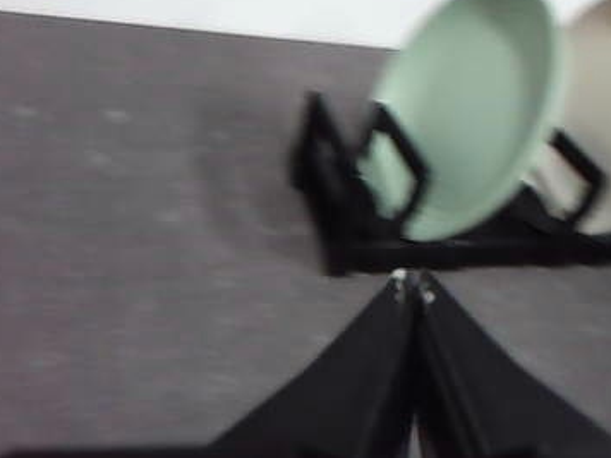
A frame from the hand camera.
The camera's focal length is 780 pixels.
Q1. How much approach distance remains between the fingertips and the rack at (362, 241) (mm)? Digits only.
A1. 352

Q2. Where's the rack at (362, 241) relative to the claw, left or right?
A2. left

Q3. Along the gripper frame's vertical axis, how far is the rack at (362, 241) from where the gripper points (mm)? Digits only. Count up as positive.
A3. -175

